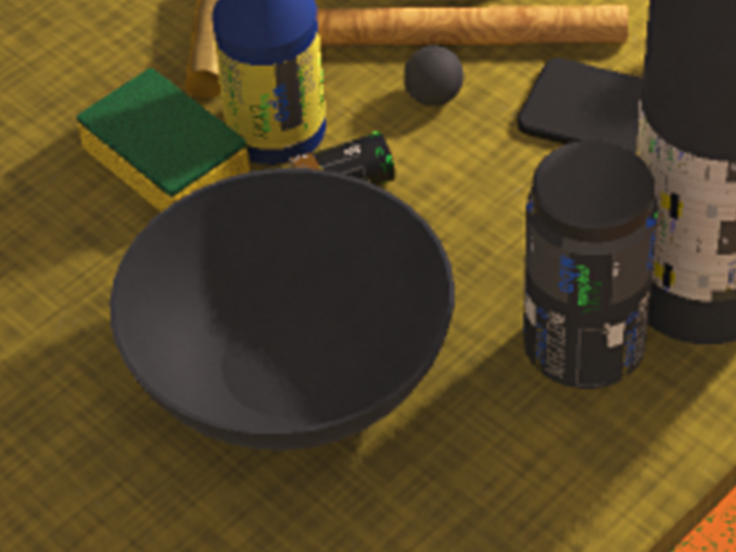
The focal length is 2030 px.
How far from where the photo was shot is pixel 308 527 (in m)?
1.132

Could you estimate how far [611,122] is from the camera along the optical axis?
1.315 m

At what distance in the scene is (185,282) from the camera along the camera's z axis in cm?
121.6

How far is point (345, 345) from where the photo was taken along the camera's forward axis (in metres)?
1.209

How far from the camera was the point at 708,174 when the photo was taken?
109.7 centimetres

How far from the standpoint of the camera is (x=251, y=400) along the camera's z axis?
118.5 centimetres

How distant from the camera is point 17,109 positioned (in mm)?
1358

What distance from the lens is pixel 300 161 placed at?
1.269 m

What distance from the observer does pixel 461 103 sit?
1343 millimetres
